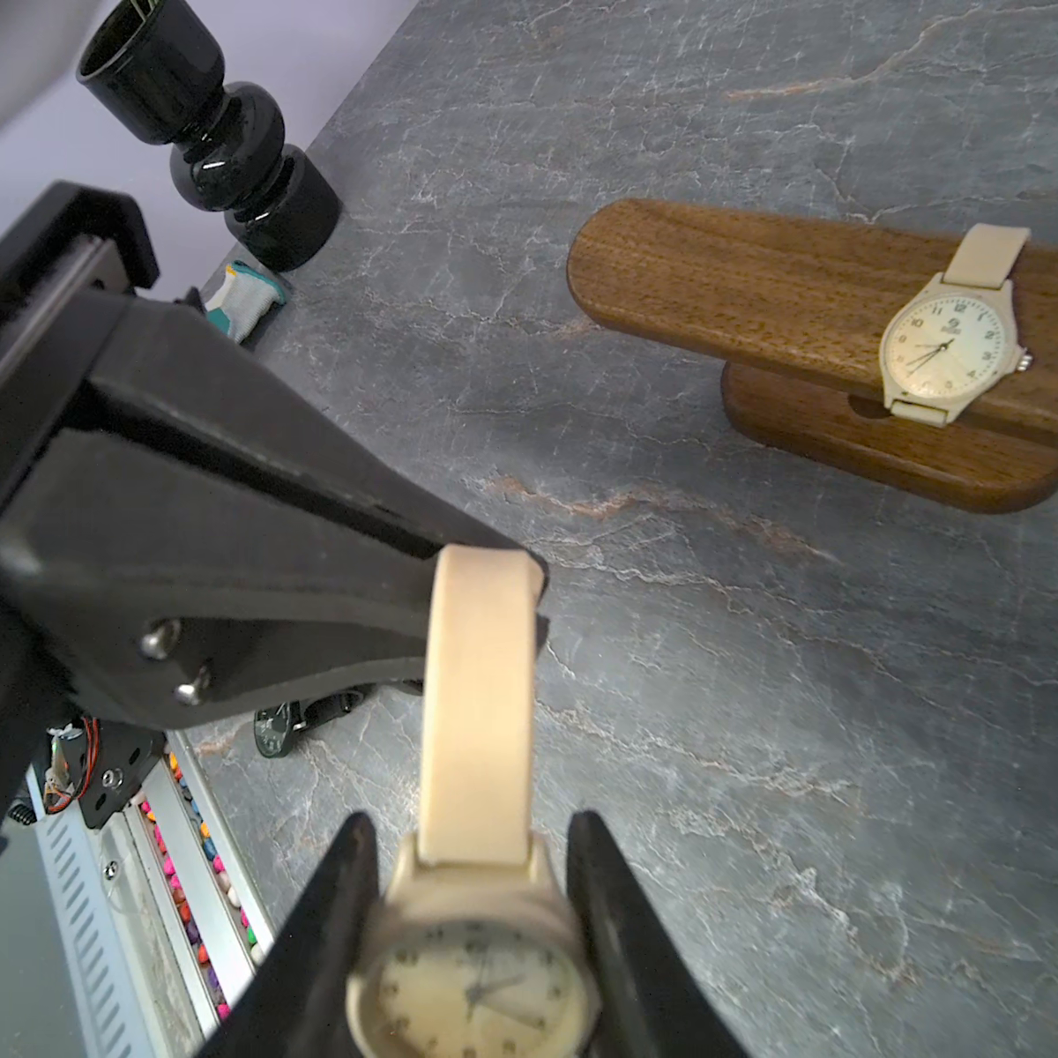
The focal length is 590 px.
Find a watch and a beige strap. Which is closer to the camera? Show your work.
Watch: pixel (950, 350), depth ~ 17.3 cm
Beige strap: pixel (480, 651), depth ~ 8.1 cm
Depths: 8.1 < 17.3
Answer: beige strap
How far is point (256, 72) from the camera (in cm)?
57.1
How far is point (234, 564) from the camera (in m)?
0.079
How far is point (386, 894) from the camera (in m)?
0.073
